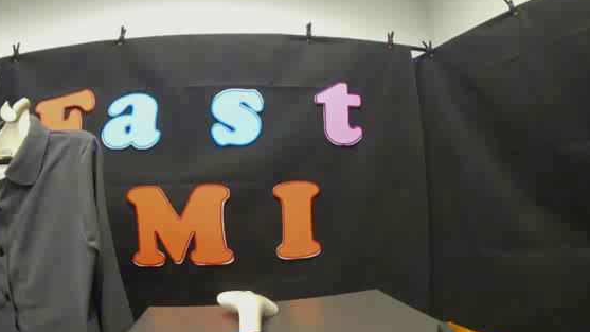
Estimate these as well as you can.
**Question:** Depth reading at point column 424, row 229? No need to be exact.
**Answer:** 1.4 m

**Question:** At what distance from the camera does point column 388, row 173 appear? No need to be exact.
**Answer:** 1.4 m

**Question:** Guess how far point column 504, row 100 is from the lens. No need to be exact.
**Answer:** 1.1 m

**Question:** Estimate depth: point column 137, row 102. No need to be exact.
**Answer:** 1.3 m

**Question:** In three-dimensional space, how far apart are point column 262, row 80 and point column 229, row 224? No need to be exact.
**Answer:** 0.7 m

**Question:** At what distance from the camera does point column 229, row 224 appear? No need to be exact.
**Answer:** 1.3 m

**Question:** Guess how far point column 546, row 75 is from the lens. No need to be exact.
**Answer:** 0.9 m

